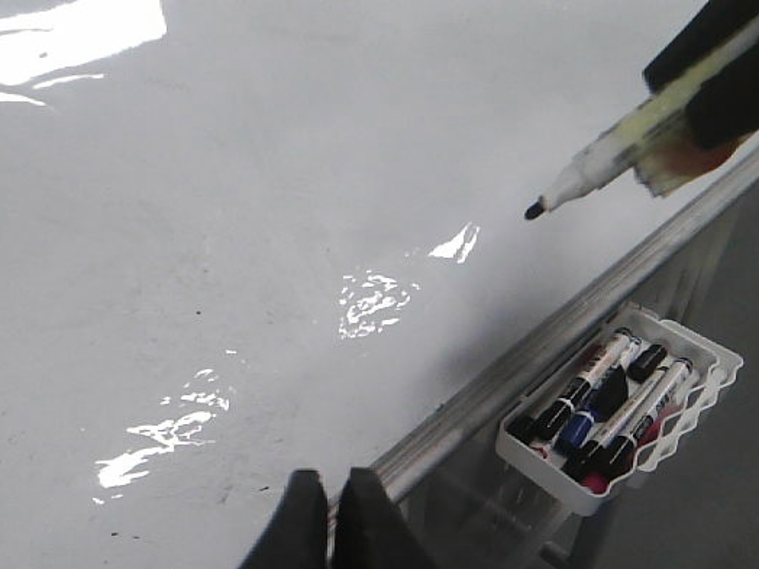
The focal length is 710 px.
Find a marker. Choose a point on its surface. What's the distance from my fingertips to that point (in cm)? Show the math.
Where the fingertips would meet: at (330, 521), depth: about 11.6 cm
Marker: at (658, 122), depth: about 24.0 cm
Ahead = object depth - fingertip depth = 24.0 - 11.6 = 12.4 cm
Right of the fingertips: about 10.9 cm
Down from the fingertips: about -9.8 cm
Straight-line distance = sqrt(ahead^2 + right^2 + down^2) = sqrt(12.4^2 + 10.9^2 + (-9.8)^2) = 19.2 cm
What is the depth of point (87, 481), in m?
0.25
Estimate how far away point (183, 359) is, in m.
0.28
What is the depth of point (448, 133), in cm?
37.7
